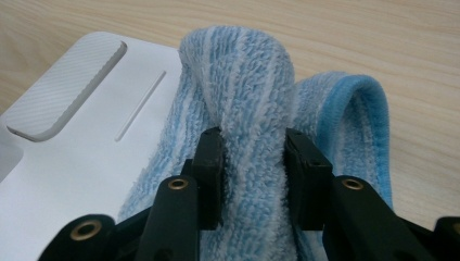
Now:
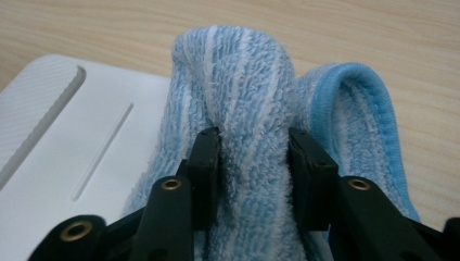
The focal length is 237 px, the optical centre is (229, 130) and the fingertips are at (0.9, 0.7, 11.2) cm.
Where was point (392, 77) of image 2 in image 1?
[393, 56]
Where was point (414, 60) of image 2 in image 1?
[416, 42]
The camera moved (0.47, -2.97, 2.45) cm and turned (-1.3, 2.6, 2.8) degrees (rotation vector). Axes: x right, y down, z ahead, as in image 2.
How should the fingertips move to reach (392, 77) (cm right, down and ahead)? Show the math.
Match in image 1: (393, 56)
Lens distortion: small
With the camera's turn undone = (393, 56) rotated by (1.3, -2.6, -2.8) degrees = (375, 45)
Shift in y = 45 - 77 = -32 px
Pixels from centre = 45 - 130 = -85 px
Depth = (focal length * move down - pixels from centre * move ahead) / shift = (237 * (-2.97) - (-85) * 2.45) / (-32) = (-703.89 - (-208.25)) / (-32) = -495.64 / (-32) = 15.5 cm
Right of the camera = (x - centre x) * depth / focal length = (392 - 229) * 15.5 / 237 = 10.7 cm
Down from the camera = (y - centre y) * depth / focal length = (77 - 130) * 15.5 / 237 = -3.5 cm
Offset = (right, down, depth) - fingertips = (10.7, -3.5, 15.5) - (0.9, 0.7, 11.2) = (9.8, -4.2, 4.3) cm
If I closed now, would that point be between the fingertips? no
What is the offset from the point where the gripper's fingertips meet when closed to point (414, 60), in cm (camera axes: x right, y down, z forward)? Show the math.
Match in image 1: (416, 42)
Lens distortion: small
With the camera's turn undone = (416, 42) rotated by (1.3, -2.6, -2.8) degrees = (396, 30)
Shift in y = 30 - 60 = -30 px
Pixels from centre = 30 - 130 = -100 px
Depth = (focal length * move down - pixels from centre * move ahead) / shift = (237 * (-2.97) - (-100) * 2.45) / (-30) = (-703.89 - (-245)) / (-30) = -458.89 / (-30) = 15.3 cm
Right of the camera ~ 12.1 cm
Down from the camera ~ -4.6 cm
Offset = (right, down, depth) - fingertips = (12.1, -4.6, 15.3) - (0.9, 0.7, 11.2) = (11.2, -5.3, 4.1) cm
If I closed now, would that point be between the fingertips? no
